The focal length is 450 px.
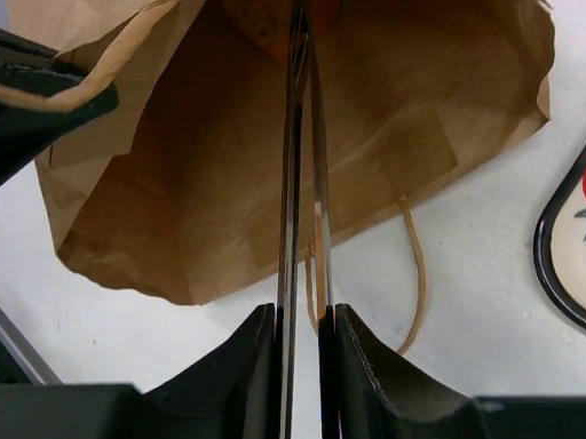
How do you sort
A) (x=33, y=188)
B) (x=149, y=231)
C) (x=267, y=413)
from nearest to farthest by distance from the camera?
(x=267, y=413)
(x=149, y=231)
(x=33, y=188)

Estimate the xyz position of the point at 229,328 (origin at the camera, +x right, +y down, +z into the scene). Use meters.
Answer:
(-0.046, 0.079, 0.325)

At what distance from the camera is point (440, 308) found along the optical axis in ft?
0.85

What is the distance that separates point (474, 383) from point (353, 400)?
0.18 meters

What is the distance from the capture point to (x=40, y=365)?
41.0cm

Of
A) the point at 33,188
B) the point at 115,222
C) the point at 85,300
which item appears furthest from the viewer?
the point at 33,188

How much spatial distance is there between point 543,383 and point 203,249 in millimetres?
238

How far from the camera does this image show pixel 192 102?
365mm

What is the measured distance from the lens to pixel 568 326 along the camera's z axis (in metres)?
0.23

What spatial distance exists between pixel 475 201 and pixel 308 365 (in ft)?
0.48

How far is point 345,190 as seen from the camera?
296mm

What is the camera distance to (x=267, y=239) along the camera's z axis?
319 millimetres

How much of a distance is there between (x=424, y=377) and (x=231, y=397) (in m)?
0.04

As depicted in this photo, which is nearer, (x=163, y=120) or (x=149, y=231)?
(x=149, y=231)

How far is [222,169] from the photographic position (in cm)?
34.6

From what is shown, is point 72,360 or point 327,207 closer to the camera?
point 327,207

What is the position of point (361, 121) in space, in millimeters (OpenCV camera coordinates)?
(45, -65, 301)

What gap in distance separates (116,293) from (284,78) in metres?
0.23

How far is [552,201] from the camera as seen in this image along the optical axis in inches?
8.98

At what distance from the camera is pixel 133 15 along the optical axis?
0.14 meters

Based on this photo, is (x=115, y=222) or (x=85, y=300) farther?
(x=85, y=300)

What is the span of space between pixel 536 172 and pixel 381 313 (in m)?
0.12

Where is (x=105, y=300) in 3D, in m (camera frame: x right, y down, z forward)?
(-0.162, 0.070, 0.389)
